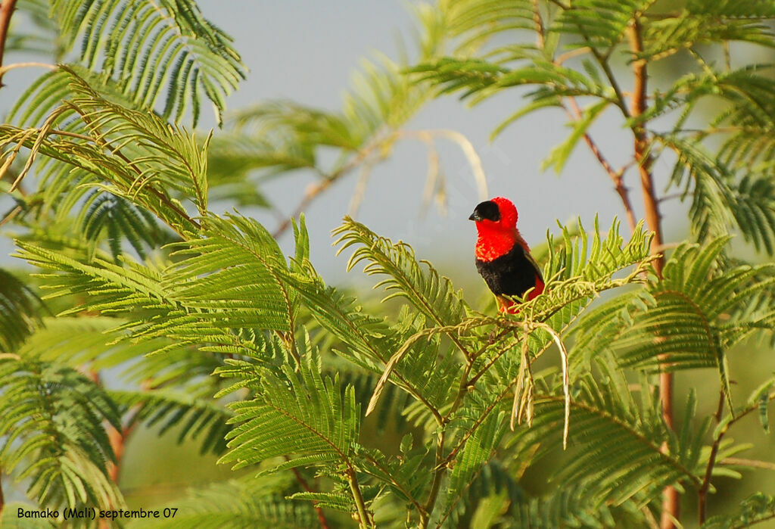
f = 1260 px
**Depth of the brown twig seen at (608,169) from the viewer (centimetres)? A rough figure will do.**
~118 cm

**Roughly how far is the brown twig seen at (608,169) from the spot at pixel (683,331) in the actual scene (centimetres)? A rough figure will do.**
~25 cm

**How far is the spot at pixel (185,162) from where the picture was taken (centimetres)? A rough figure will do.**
~82 cm

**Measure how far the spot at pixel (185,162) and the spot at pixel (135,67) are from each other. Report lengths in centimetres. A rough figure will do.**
~19 cm

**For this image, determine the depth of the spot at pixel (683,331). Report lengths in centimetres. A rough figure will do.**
~98 cm

